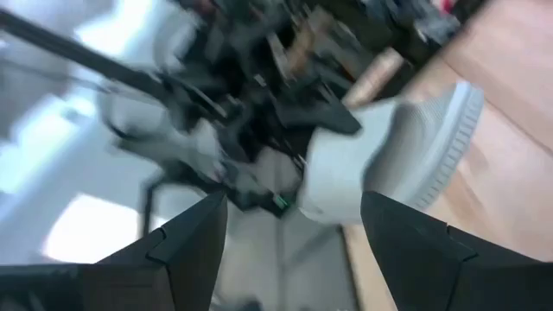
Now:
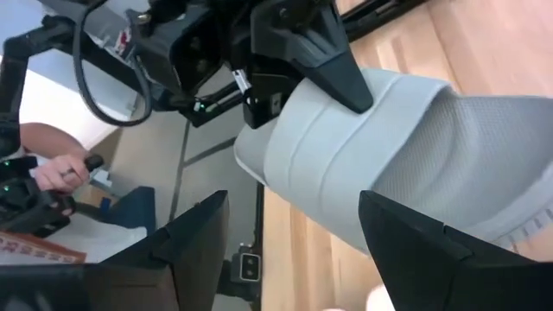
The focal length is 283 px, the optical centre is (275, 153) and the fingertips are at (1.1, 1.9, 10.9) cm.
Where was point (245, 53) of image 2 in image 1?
[282, 129]
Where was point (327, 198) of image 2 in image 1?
[338, 191]
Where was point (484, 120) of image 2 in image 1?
[434, 111]
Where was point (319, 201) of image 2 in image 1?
[337, 195]
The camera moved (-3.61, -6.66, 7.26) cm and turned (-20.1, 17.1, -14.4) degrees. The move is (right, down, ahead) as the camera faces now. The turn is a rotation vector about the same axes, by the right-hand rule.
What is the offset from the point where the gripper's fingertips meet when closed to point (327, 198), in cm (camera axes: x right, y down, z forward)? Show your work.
Same point in image 1: (338, 191)
Lens distortion: small
Corrected for the turn = (338, 191) rotated by (20.1, -17.1, 14.4) degrees = (254, 95)
Shift in y = 95 − 198 = -103 px
Pixels from centre = 95 − 153 = -58 px
Depth = (focal length × move down − pixels from centre × move ahead) ÷ shift = (283 × (-6.66) − (-58) × 7.26) ÷ (-103) = (-1884.78 − (-421.08)) ÷ (-103) = -1463.7 ÷ (-103) = 14.2 cm
Right of the camera = (x − centre x) × depth ÷ focal length = (327 − 275) × 14.2 ÷ 283 = 2.6 cm
Down from the camera = (y − centre y) × depth ÷ focal length = (198 − 153) × 14.2 ÷ 283 = 2.3 cm
Offset = (right, down, depth) − fingertips = (2.6, 2.3, 14.2) − (1.1, 1.9, 10.9) = (1.5, 0.4, 3.3) cm
Between the fingers? no
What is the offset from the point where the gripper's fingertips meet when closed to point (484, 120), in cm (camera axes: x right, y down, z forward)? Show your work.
Same point in image 1: (434, 111)
Lens distortion: small
Corrected for the turn = (434, 111) rotated by (20.1, -17.1, 14.4) degrees = (363, 44)
Shift in x = 363 − 484 = -121 px
Pixels from centre = 363 − 275 = 88 px
Depth = (focal length × move right − pixels from centre × move ahead) ÷ shift = (283 × (-3.61) − 88 × 7.26) ÷ (-121) = (-1021.63 − 638.88) ÷ (-121) = -1660.51 ÷ (-121) = 13.7 cm
Right of the camera ≈ 10.3 cm
Down from the camera ≈ -1.6 cm
Offset = (right, down, depth) − fingertips = (10.3, -1.6, 13.7) − (1.1, 1.9, 10.9) = (9.2, -3.5, 2.8) cm
Between the fingers? no
